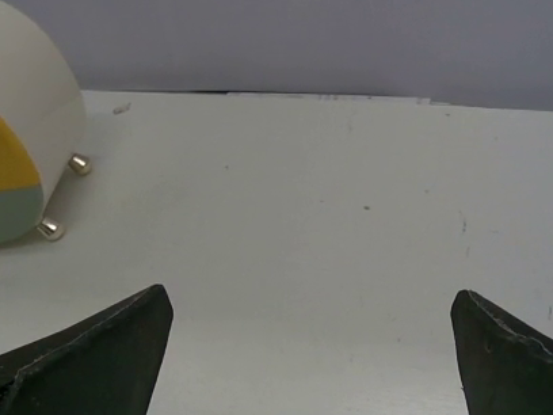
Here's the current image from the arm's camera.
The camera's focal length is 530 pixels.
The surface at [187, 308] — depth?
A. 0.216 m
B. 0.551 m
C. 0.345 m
B
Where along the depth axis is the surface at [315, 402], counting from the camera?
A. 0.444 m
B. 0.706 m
A
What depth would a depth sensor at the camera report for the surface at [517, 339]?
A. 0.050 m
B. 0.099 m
B
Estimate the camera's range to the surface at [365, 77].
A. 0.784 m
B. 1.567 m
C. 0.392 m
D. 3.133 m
A
